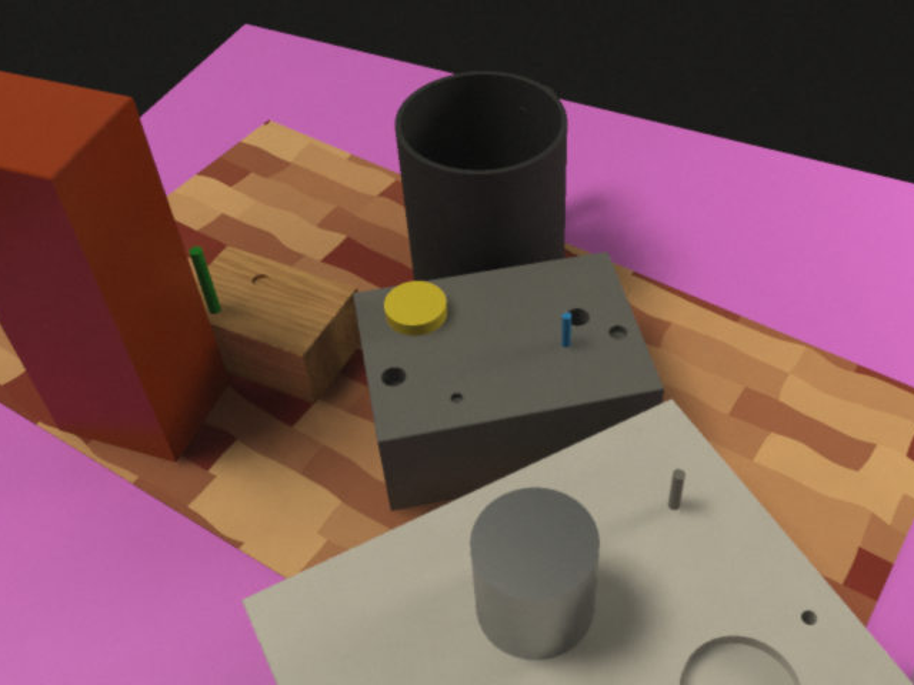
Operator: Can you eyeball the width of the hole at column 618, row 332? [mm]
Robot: 10
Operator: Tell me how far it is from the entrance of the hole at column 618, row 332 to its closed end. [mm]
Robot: 5
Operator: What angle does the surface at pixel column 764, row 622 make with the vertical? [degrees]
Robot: 90
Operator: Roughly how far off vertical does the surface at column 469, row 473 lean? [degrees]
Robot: 0
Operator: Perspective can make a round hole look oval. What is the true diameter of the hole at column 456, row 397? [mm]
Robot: 6
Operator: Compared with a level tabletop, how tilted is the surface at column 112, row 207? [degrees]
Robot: 90
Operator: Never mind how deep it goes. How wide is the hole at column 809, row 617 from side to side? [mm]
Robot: 6
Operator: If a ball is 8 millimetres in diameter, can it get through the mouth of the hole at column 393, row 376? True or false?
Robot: true
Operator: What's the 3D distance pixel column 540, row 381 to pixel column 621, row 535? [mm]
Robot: 97
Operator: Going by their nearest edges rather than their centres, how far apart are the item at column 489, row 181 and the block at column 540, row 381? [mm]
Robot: 9
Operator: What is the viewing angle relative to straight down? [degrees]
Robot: 42
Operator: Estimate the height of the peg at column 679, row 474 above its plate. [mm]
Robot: 23
